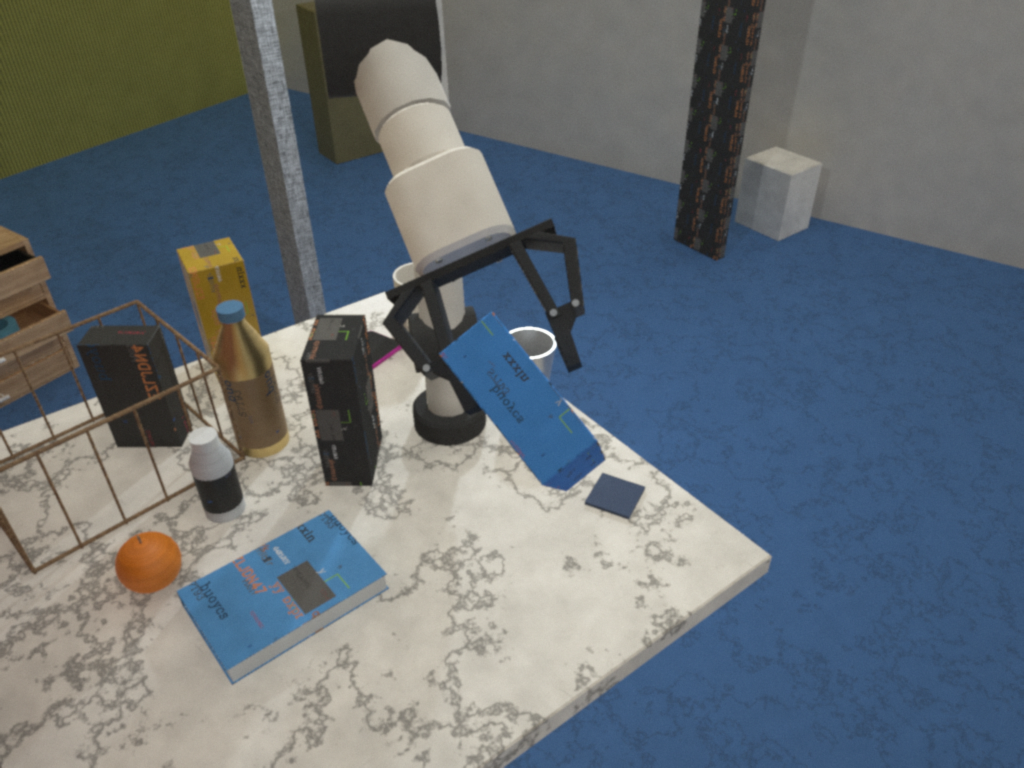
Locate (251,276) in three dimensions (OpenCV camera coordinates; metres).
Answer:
(-0.941, -0.388, 2.959)

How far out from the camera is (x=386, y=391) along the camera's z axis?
1.135 m

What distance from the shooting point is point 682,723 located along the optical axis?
61.66 inches

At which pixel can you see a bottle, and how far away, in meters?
(249, 383), 0.961 meters

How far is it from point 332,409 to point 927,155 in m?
2.766

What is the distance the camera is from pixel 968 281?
2874 mm

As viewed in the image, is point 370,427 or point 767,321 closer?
point 370,427

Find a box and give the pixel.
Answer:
[523, 404]

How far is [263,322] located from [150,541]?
1959mm

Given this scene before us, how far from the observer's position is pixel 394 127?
53.2cm

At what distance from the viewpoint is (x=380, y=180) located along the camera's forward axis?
3630 mm

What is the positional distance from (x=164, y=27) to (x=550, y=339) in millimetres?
3881

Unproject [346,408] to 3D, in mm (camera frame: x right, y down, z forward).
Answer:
(-185, 27, 913)

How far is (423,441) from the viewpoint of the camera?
105.0cm

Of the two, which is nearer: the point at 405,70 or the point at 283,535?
the point at 405,70

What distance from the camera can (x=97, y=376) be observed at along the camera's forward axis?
0.978 m

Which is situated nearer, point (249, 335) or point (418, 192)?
point (418, 192)

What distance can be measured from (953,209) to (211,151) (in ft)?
10.586

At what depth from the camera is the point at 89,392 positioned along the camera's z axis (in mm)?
2419
